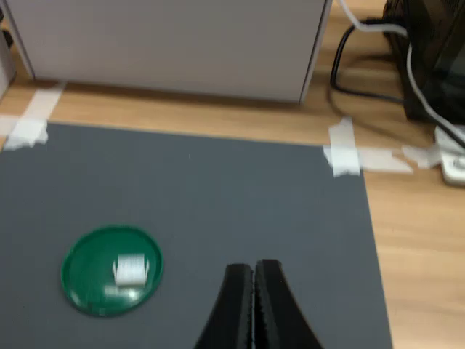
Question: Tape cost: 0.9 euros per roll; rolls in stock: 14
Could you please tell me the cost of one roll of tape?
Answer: 0.9 euros

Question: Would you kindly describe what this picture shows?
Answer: A black gripper points over a dark grey mat taped to a wooden surface, with a small white block on a round green object, a grey panel behind and some cables at the upper right.

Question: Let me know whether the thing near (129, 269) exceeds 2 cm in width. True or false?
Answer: true

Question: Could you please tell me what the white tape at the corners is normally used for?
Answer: Tape is normally used to stick things together or hold them in place.

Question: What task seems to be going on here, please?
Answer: A gripper seems to be set up to handle a small white block resting on a round green object.

